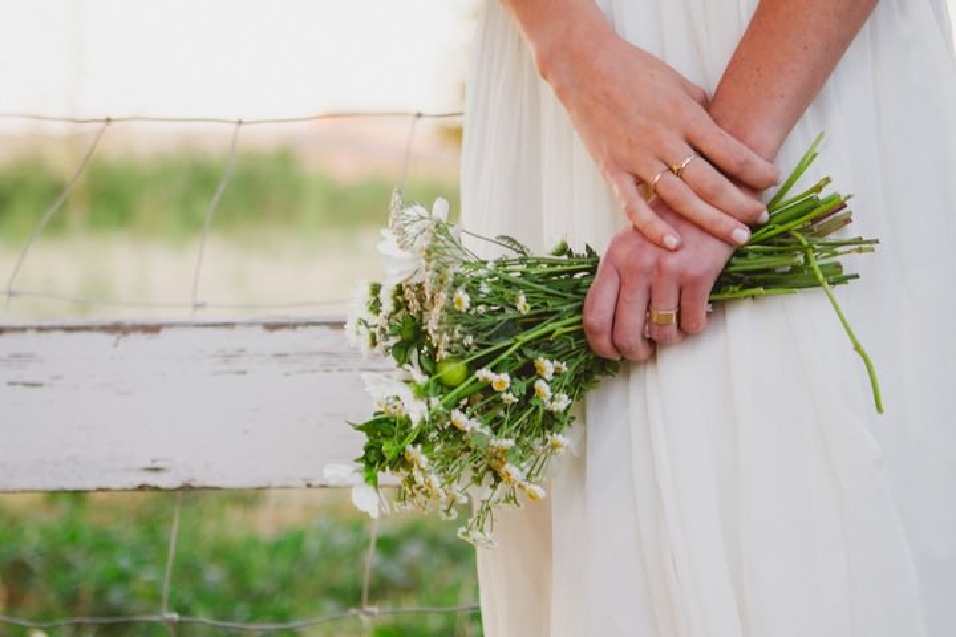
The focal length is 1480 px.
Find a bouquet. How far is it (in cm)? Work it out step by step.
Position in the image: (525, 349)
Endpoints: (353, 425), (847, 210)
Size in pixels = sqrt((847 - 353)^2 + (425 - 210)^2) = 539 px
Actual size: about 34.7 cm
Depth = focal length * actual size / size in pixels = 1480 * 34.7 / 539 = 95.3 cm
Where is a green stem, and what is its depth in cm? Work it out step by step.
Position in the image: (843, 321)
Endpoints: (794, 230), (882, 412)
Size in pixels = sqrt((882 - 794)^2 + (412 - 230)^2) = 202 px
Actual size: about 12.3 cm
Depth = focal length * actual size / size in pixels = 1480 * 12.3 / 202 = 90.1 cm
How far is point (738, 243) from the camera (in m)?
0.939
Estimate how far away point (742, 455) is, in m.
0.925
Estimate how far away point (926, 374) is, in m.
0.931
